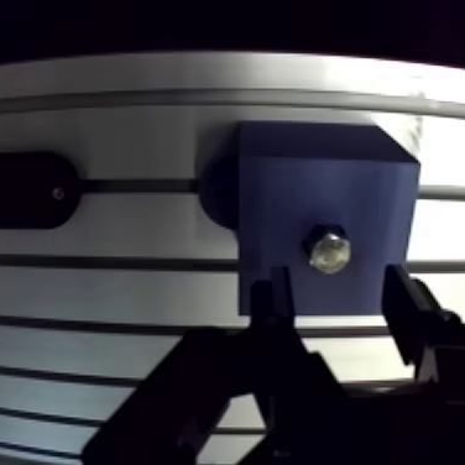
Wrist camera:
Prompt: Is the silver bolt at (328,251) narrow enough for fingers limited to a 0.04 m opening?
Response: Yes.

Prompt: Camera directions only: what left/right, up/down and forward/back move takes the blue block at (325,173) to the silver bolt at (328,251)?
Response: 0.001 m to the right; 0.031 m down; 0.004 m forward.

